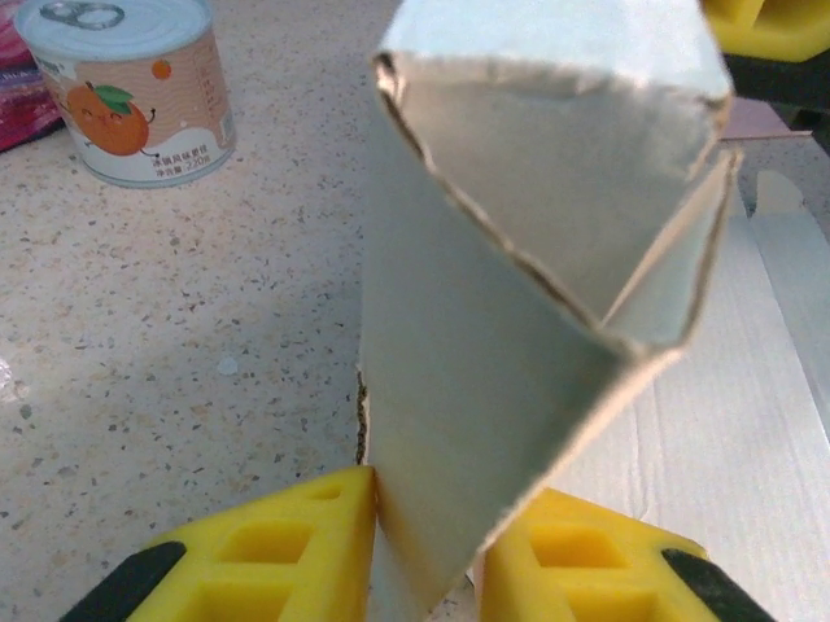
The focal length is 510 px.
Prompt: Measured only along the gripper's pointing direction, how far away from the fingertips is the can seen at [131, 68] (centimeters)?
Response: 14.8 cm more.

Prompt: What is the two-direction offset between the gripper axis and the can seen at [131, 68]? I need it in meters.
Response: You'd move 0.115 m to the left and 0.068 m up.

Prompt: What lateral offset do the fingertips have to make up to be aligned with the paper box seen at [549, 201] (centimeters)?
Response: About 1.0 cm to the right, I think.

